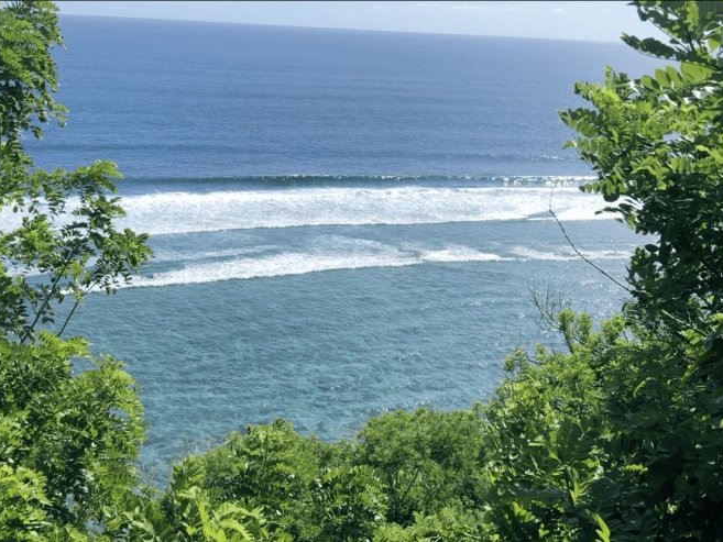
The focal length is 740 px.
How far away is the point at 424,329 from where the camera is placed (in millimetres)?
34956

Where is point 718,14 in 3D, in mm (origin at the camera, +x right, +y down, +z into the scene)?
(2046, -1474, 4339)

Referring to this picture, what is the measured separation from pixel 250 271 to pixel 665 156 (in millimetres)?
34940

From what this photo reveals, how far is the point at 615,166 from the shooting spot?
5326 millimetres

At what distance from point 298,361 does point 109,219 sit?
2281 centimetres

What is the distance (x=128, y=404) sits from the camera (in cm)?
896

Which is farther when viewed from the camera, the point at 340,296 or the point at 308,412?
the point at 340,296

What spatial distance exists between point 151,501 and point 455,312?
32390mm

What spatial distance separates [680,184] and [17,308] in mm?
6530

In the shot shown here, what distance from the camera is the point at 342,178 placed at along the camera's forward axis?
61736 mm

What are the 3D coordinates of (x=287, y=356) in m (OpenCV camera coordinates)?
(-3.13, 3.64, 31.26)

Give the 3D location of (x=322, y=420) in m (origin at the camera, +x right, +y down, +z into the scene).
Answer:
(-1.42, 5.48, 27.06)

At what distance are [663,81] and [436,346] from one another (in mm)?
28734

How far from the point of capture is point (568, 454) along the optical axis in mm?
4889

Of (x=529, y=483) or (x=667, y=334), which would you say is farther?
(x=667, y=334)

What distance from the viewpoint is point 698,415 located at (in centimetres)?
430

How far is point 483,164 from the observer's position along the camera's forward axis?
73031 mm

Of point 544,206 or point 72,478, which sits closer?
point 72,478

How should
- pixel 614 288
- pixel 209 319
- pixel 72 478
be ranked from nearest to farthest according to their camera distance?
pixel 72 478 < pixel 209 319 < pixel 614 288

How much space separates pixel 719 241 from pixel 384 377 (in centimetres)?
2613

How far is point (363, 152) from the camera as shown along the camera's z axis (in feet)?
240

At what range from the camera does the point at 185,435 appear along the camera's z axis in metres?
25.0

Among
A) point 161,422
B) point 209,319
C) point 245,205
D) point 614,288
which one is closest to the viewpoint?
point 161,422
